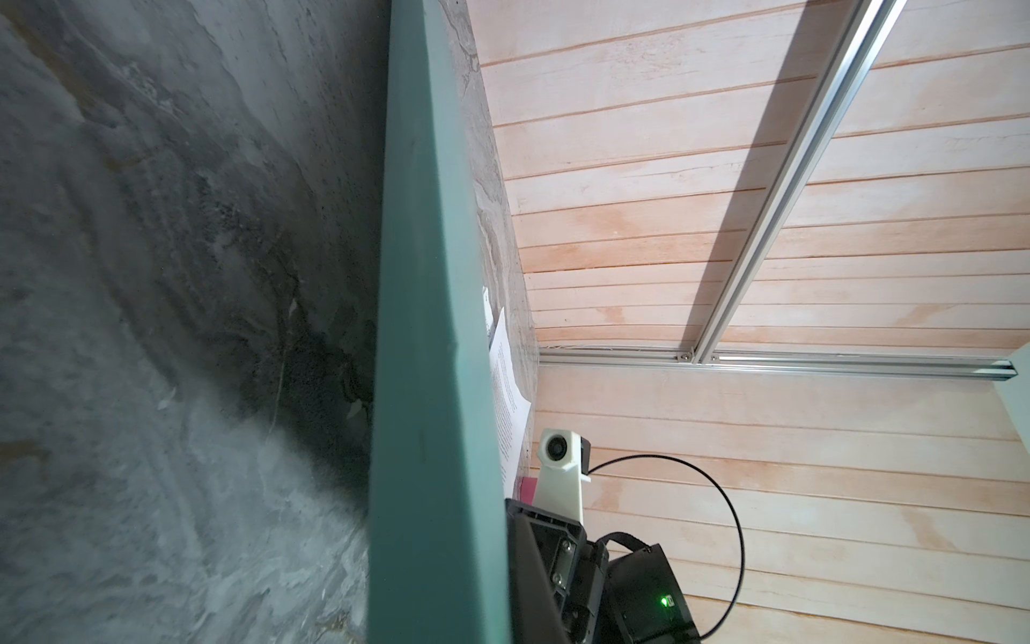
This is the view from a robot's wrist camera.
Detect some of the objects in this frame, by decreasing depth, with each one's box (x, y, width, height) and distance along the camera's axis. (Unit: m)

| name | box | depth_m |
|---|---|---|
| aluminum frame | [540, 347, 477, 34] | 0.796 |
| aluminum frame | [690, 0, 216, 363] | 0.332 |

